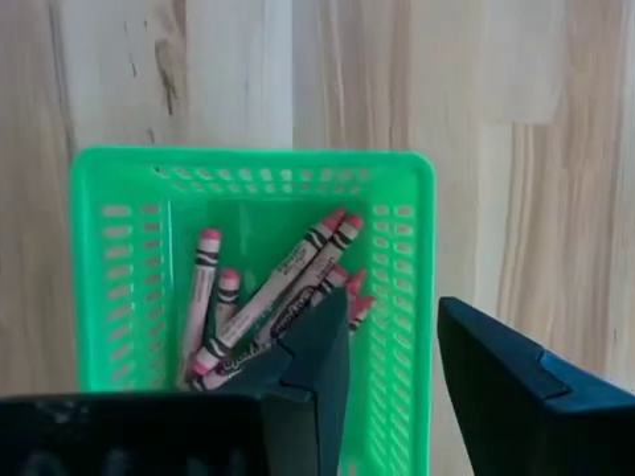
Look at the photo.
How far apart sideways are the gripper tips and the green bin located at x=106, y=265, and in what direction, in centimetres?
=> left 9.6cm
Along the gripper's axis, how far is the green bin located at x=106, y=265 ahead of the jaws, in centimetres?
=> 3.3cm
